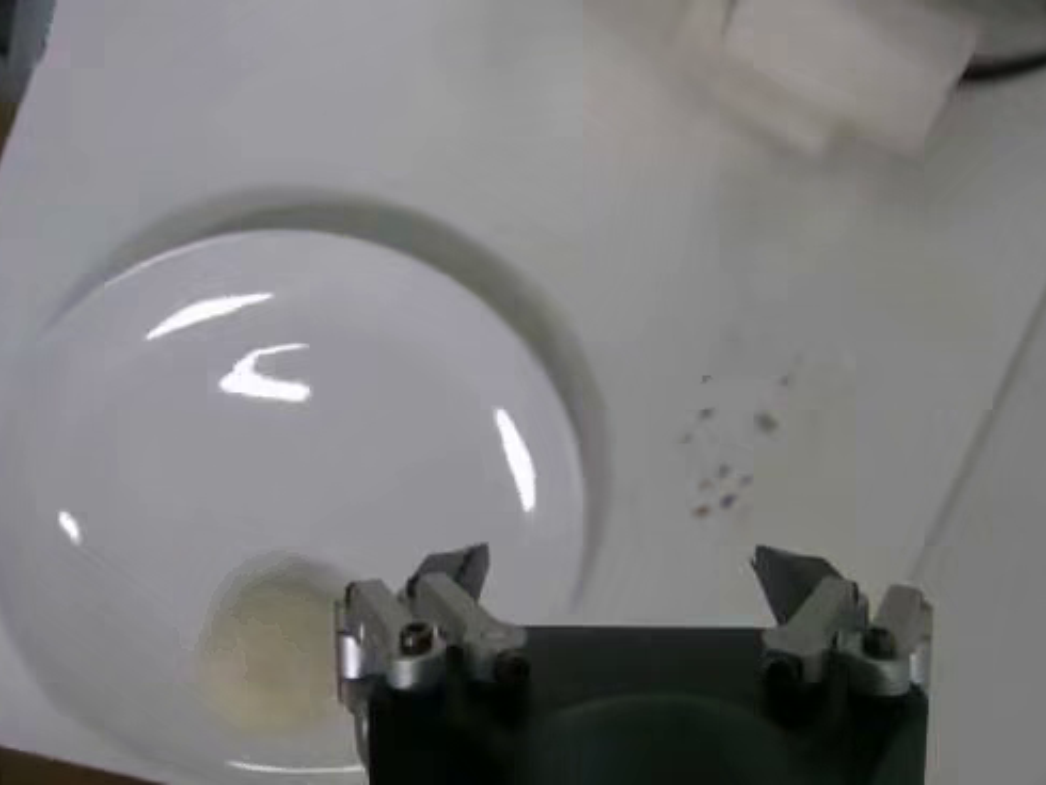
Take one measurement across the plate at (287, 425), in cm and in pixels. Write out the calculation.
Real size ≈ 32.6 cm
Edges: (38, 683), (499, 316)
Size in pixels = √((499 - 38)² + (683 - 316)²) = 589 px
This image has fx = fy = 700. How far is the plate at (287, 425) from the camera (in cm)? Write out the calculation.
Distance = focal length × real size / size in pixels = 700 × 32.6 / 589 = 38.7 cm
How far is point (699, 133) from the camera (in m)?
0.413
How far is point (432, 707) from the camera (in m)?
0.141
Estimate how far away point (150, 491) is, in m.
0.388
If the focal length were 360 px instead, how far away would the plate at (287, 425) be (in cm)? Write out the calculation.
Distance = focal length × real size / size in pixels = 360 × 32.6 / 589 = 19.9 cm
